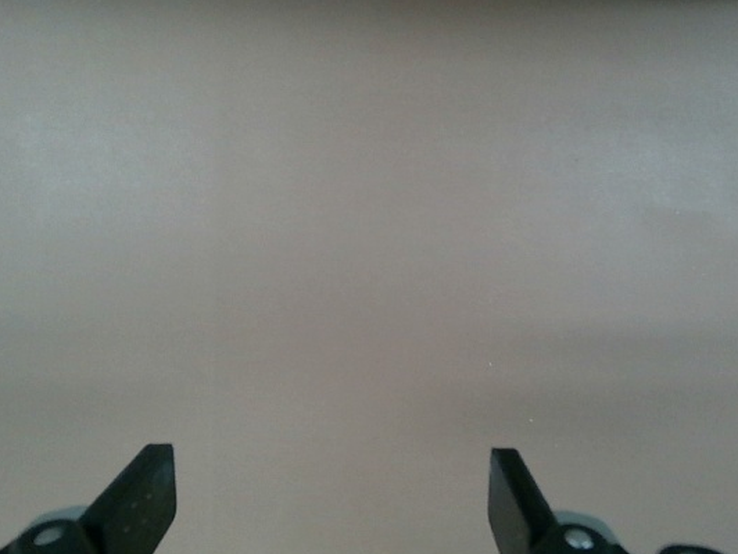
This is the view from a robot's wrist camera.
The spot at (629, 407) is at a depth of 60.3 cm.
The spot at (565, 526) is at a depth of 11.4 cm.
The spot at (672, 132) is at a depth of 56.9 cm.
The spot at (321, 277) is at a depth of 57.6 cm.
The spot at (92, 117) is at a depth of 55.0 cm.
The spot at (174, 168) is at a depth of 55.9 cm.
